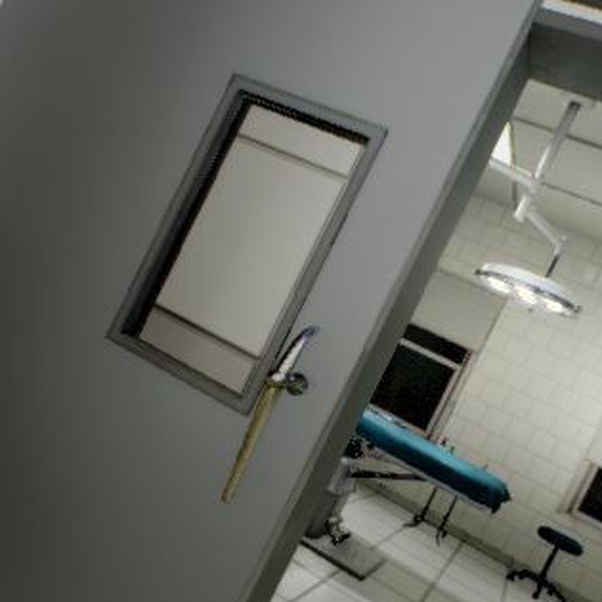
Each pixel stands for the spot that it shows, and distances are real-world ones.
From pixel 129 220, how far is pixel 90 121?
32 centimetres

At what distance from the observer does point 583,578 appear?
17.5 feet

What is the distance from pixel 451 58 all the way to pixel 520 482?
5.24 metres

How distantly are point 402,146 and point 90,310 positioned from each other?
89 cm

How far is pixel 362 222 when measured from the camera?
1.43m

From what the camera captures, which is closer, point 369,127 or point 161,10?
point 369,127

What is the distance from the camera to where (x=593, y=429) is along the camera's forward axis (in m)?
5.60

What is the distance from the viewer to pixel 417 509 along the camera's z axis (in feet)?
19.8

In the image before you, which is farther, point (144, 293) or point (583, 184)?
point (583, 184)

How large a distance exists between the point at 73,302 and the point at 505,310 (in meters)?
5.25

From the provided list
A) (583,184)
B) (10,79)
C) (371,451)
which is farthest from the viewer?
(583,184)

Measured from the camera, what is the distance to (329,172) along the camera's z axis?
5.17ft

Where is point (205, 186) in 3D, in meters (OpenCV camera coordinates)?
(-0.24, -0.28, 1.65)

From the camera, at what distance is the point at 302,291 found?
4.70 ft

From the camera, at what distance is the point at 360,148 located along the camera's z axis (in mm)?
1559

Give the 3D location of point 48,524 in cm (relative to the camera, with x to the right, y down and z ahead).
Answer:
(-63, 57, 156)

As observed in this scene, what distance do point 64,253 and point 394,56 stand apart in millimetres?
986

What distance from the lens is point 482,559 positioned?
5447 mm

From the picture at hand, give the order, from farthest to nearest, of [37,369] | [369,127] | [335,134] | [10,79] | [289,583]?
[289,583], [10,79], [37,369], [335,134], [369,127]

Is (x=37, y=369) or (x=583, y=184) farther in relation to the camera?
(x=583, y=184)

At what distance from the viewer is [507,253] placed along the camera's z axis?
630 cm

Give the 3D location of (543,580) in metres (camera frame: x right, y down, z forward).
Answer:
(2.19, 2.52, 5.07)

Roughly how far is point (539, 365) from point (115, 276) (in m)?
5.21
